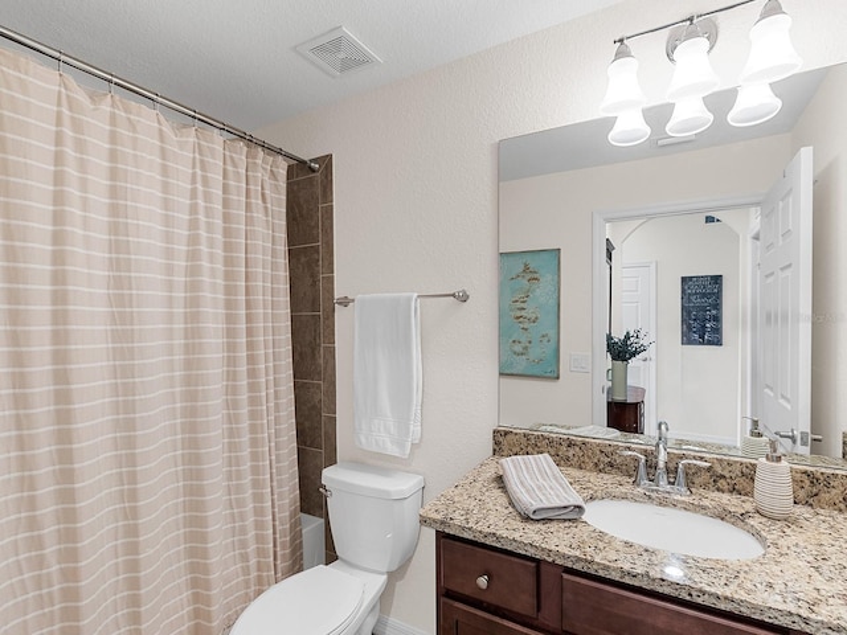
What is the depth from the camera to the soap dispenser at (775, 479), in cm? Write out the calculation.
Opposite edges: (773, 439), (773, 519)
Actual size across the view ~ 19.6 cm
Apparent size = 519 - 439 = 80 px
Focal length ~ 440 px
Distance from the camera = focal length * actual size / apparent size = 440 * 19.6 / 80 = 107.8 cm
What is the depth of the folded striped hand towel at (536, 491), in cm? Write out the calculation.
Opposite edges: (500, 460), (581, 516)
Actual size across the view ~ 26.5 cm
Apparent size = sqrt((581 - 500)**2 + (516 - 460)**2) = 98 px
Distance from the camera = focal length * actual size / apparent size = 440 * 26.5 / 98 = 119.0 cm
